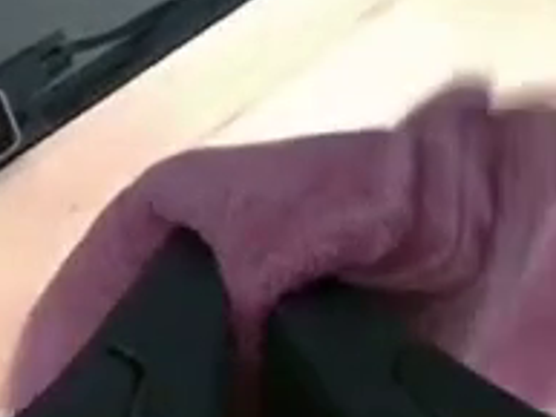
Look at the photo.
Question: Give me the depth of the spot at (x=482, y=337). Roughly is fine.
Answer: Approximately 4 in.

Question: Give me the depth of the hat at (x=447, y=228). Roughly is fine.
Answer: Approximately 4 in.

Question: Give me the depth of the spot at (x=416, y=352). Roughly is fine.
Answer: Approximately 3 in.

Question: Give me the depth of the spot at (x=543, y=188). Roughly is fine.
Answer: Approximately 4 in.

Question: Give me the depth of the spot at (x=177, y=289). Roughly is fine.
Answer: Approximately 3 in.

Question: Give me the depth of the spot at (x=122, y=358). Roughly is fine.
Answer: Approximately 3 in.

